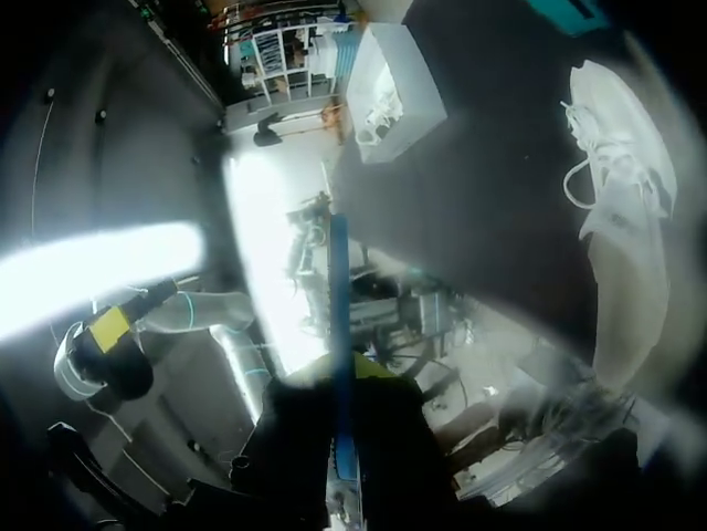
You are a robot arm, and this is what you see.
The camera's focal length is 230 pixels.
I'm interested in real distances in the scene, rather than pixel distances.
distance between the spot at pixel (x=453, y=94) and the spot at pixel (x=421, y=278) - 204cm.
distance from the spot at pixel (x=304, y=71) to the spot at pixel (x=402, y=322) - 463cm.
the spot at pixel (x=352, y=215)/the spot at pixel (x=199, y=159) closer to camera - The spot at pixel (x=352, y=215).
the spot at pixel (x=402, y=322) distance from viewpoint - 211cm.
